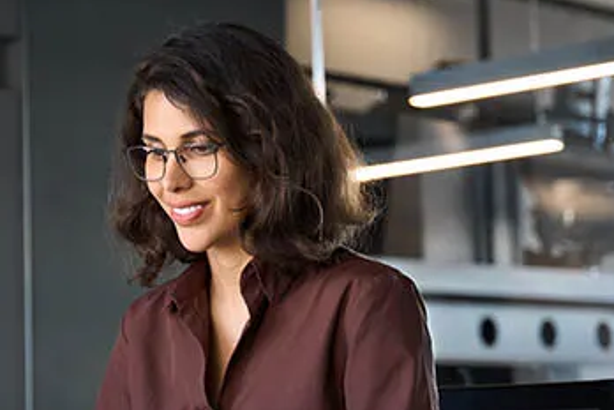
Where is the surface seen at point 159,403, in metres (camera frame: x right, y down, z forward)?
(-0.20, 0.27, 2.20)

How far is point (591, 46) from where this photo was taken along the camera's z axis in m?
4.05

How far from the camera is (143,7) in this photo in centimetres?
531

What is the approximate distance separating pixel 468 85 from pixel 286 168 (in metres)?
2.17

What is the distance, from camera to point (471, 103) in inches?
168

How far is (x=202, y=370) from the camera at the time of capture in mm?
2158

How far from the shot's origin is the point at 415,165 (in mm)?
4295

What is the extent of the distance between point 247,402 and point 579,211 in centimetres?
209

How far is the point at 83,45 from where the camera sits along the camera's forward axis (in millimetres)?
5261

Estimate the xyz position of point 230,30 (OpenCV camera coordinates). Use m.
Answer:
(-0.11, -0.24, 2.25)

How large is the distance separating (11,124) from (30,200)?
0.25m

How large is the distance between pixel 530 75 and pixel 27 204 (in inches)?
68.5

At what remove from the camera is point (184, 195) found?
7.10ft

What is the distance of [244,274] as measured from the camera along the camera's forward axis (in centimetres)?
219

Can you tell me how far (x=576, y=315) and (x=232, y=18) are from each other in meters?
1.66

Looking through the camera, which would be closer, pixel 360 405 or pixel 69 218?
pixel 360 405

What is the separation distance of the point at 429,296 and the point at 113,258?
135cm

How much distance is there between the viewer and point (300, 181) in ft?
7.17

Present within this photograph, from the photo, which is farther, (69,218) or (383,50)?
(69,218)

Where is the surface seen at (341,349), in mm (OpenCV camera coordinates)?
(44, 183, 2067)

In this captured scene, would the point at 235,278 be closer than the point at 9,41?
Yes

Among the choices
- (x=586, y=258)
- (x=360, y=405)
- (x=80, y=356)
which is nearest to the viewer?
(x=360, y=405)

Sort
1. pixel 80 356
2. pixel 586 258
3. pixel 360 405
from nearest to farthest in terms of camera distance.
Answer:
pixel 360 405, pixel 586 258, pixel 80 356
